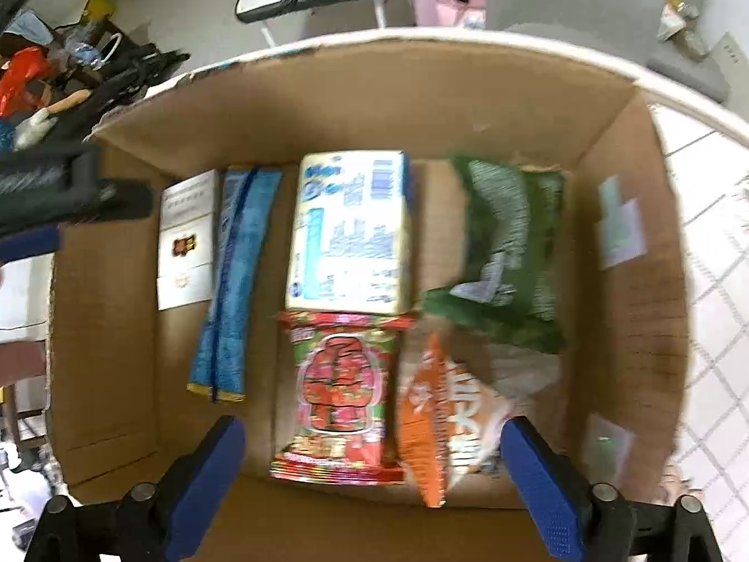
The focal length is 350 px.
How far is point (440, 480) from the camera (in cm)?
14.9
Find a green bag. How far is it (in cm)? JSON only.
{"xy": [509, 259], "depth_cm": 16.3}
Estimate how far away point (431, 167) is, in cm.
22.1
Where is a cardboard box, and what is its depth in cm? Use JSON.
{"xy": [112, 371], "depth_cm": 21.3}
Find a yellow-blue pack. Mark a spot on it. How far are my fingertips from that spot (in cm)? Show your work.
Where the fingertips would meet: at (374, 421), depth ≈ 12.9 cm
Yellow-blue pack: at (350, 231), depth ≈ 18.8 cm
Forward = object depth − fingertip depth = 18.8 − 12.9 = 5.9 cm
Right of the fingertips ≈ -1.3 cm
Down from the fingertips ≈ -8.9 cm
Total distance = √(forward² + right² + down²) = √(5.9² + (-1.3)² + (-8.9)²) = 10.8 cm
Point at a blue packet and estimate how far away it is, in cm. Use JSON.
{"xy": [235, 281], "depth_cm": 22.6}
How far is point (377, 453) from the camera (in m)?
0.20
